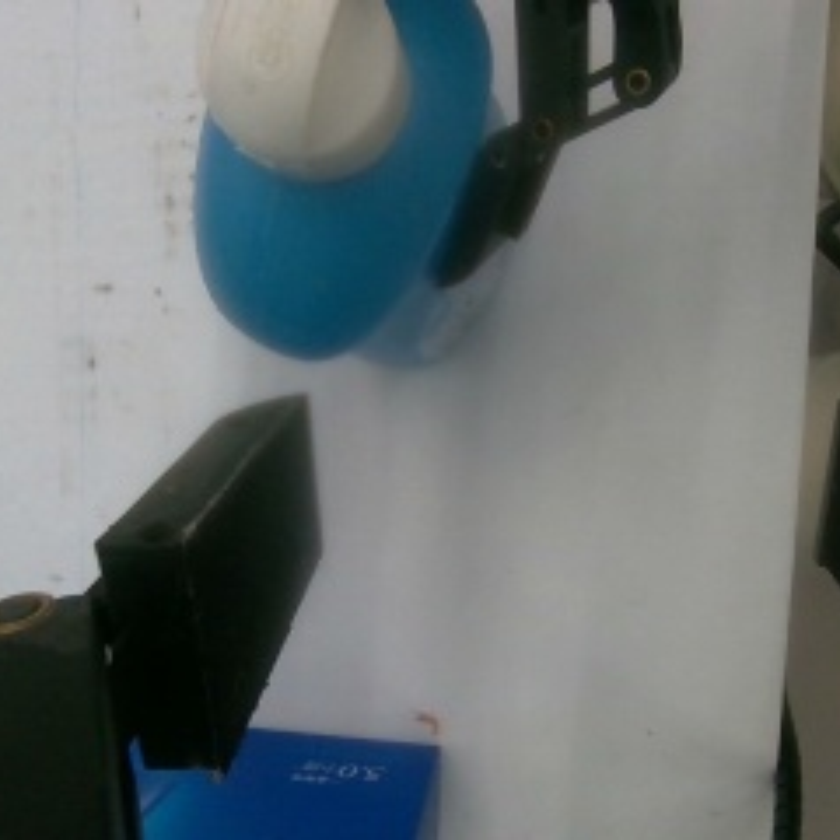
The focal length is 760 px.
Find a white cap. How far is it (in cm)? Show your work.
Location: (306, 78)
Endpoints: (204, 91), (407, 91)
Apparent size = 407 − 204 = 203 px
Physical size ≈ 3.3 cm
Distance from the camera = focal length × physical size ÷ apparent size = 760 × 3.3 ÷ 203 = 12.4 cm
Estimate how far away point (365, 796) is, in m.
0.279
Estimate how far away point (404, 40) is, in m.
0.133
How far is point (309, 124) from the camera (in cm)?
11.9
